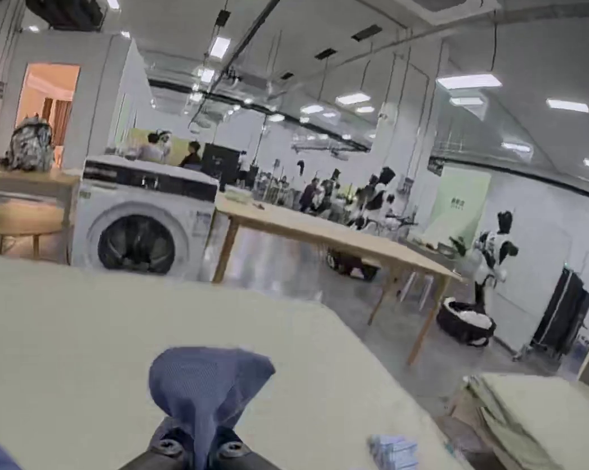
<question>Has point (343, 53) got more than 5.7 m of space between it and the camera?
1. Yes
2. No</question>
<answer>1.</answer>
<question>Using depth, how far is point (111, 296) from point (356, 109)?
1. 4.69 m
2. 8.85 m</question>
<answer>2.</answer>
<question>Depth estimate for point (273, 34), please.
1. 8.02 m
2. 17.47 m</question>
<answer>1.</answer>
